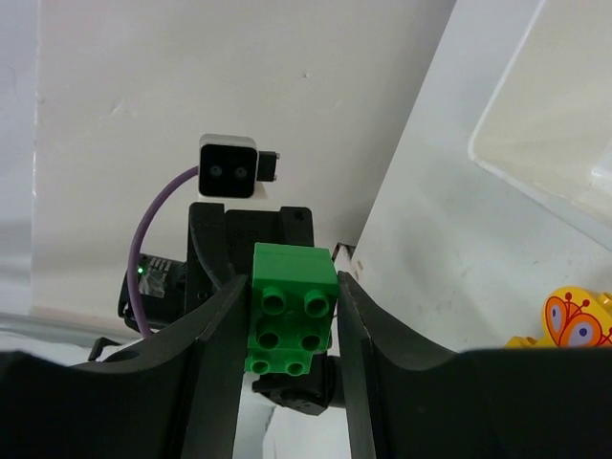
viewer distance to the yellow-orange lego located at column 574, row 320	21.7 cm.
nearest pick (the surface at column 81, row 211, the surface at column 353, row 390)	The surface at column 353, row 390.
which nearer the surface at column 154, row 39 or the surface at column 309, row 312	The surface at column 309, row 312.
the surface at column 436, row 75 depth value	52.5 cm.
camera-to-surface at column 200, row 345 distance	7.9 cm.
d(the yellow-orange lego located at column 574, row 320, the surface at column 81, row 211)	71.2 cm.
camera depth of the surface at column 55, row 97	57.2 cm.
